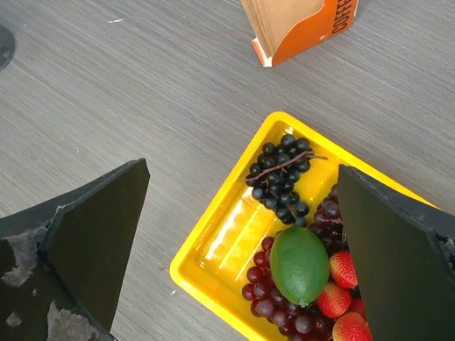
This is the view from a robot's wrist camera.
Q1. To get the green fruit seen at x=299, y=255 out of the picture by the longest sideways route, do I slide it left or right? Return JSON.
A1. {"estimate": "left"}

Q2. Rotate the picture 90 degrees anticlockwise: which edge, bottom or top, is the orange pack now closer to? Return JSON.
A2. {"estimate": "top"}

